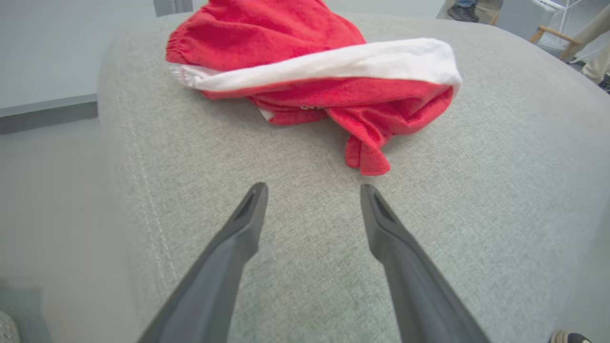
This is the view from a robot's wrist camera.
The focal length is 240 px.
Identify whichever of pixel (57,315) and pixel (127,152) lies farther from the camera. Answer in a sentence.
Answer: Pixel (57,315) is farther.
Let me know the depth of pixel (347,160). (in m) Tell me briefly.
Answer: About 0.162 m from the camera.
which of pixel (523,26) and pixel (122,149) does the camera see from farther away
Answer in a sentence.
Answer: Pixel (523,26) is the more distant one.
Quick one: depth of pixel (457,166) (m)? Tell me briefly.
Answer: Somewhere near 0.178 m.
